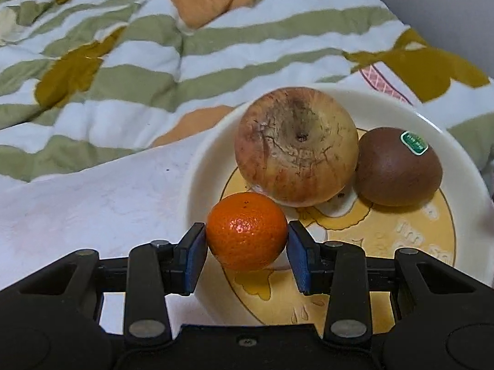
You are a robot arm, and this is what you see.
Q: If I nudge the kiwi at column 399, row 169 away from the apple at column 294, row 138, which way does it travel in the photo, left or right?
A: right
Q: In a left-right mirrored copy of this photo, which side shows the kiwi, right or left?
A: left
Q: Sweeping a ruler's edge top-to-bottom across the picture, which object does it meet first, the apple or the small orange at column 246, row 231?
A: the apple
Q: If detections are sorted by top-left-origin y in ascending order, which comes first, the small orange at column 246, row 231 or the kiwi?
A: the kiwi
